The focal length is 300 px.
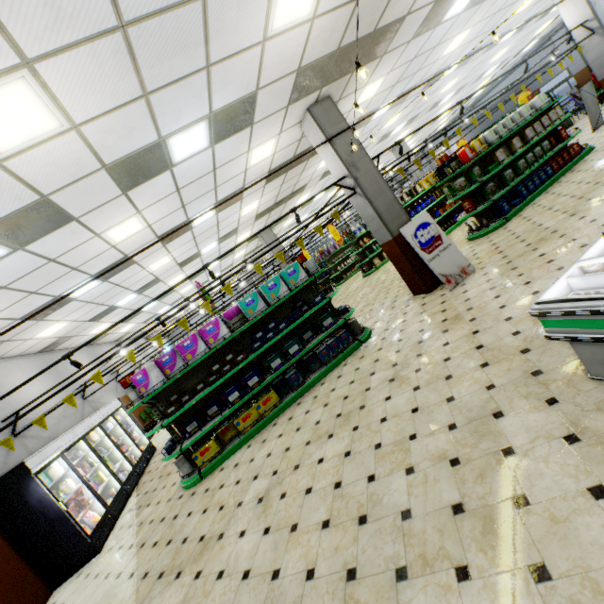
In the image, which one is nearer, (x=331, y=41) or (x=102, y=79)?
(x=102, y=79)

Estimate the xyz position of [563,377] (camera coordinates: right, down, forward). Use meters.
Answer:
(2.39, 0.69, 2.76)

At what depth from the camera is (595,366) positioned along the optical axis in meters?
2.48

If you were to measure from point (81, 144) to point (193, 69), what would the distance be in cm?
168

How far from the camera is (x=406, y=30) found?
6375 millimetres

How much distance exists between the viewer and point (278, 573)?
2834 mm

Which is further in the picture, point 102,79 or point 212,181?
point 212,181

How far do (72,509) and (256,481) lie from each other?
451 centimetres

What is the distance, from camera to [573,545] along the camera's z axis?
173 cm

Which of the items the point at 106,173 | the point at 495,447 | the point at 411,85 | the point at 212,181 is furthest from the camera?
the point at 411,85

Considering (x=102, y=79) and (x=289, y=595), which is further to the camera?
(x=102, y=79)

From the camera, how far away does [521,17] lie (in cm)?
1095

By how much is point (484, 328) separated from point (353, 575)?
3.41 metres

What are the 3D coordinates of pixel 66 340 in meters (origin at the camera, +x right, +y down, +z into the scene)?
(-8.39, 1.36, 10.77)

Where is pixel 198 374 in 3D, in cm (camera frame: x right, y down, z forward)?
(-222, 155, 650)

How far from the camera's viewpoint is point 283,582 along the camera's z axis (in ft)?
8.90

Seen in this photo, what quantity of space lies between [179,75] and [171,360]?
187 inches

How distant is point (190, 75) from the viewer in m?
3.84

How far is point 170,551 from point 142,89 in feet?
20.1

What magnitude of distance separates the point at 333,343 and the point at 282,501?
11.5 feet

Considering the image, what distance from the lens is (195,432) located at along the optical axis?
6133 mm

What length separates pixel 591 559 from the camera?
1.64m

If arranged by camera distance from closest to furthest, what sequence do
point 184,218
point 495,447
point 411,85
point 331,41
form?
point 495,447, point 331,41, point 184,218, point 411,85
